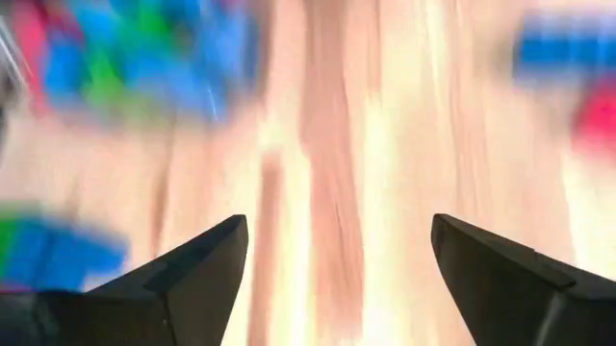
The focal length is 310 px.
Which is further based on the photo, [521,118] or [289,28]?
[289,28]

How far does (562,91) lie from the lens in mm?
225

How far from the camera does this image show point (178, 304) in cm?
6.2

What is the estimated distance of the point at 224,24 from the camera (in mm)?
267

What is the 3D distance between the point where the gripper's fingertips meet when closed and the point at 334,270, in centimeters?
13.6

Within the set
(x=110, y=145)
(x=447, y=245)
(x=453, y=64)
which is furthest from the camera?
(x=110, y=145)

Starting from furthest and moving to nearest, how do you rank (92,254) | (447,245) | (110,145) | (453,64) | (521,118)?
(110,145) > (92,254) > (453,64) > (521,118) > (447,245)

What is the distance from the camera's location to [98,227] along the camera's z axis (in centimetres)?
29.5

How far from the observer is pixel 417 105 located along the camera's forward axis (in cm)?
24.9

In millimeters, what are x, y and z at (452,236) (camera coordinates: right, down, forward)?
(41, 19, 92)

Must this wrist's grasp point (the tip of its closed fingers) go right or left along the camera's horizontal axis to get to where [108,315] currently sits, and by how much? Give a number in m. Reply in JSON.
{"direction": "left", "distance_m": 0.040}

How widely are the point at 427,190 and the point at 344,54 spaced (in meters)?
0.139

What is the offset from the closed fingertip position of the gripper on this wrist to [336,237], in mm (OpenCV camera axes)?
(7, 31, 130)

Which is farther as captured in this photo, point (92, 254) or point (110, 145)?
point (110, 145)

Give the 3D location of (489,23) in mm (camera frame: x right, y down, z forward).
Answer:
(143, -122, 250)

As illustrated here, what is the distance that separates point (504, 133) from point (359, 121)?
4.25 inches

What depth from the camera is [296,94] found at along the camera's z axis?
10.90 inches

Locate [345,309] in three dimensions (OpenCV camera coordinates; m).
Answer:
(0.023, 0.100, 0.225)

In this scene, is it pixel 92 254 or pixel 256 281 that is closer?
pixel 256 281

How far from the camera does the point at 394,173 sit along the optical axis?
24.0 cm

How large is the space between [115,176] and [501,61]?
35.9 cm

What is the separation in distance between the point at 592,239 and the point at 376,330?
0.153 metres

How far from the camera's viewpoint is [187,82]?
287mm

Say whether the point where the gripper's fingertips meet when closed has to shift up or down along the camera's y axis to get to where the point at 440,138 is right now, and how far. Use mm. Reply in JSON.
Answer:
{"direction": "up", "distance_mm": 45}

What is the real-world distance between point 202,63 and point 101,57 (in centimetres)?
9.2

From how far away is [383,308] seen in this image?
219 millimetres

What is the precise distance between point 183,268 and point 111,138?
1.027 feet
